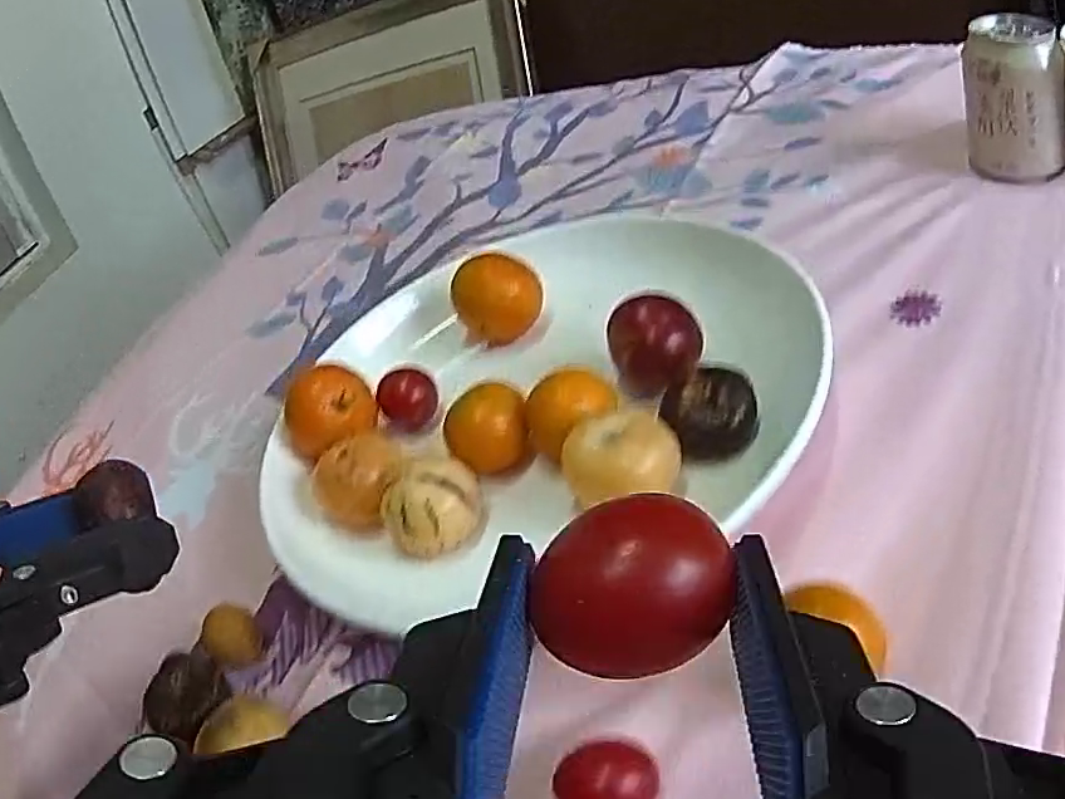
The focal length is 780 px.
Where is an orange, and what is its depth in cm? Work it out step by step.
Location: (500, 298)
Opposite edges: (472, 257), (523, 333)
Size in the image = √((523 - 472)² + (333 - 257)²) = 92 px
Real size ≈ 4.6 cm
Depth = focal length × real size / size in the image = 780 × 4.6 / 92 = 39.0 cm
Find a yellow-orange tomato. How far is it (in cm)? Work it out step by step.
Location: (486, 422)
Opposite edges: (480, 384), (488, 474)
Size in the image = √((488 - 480)² + (474 - 384)²) = 90 px
Real size ≈ 3.7 cm
Depth = focal length × real size / size in the image = 780 × 3.7 / 90 = 32.1 cm
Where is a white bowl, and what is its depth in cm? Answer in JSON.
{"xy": [757, 309], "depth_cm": 34.1}
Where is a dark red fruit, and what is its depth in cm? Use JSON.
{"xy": [604, 785], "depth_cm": 19.1}
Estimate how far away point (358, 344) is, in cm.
39.2
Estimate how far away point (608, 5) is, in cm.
119.6
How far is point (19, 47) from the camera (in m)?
0.972
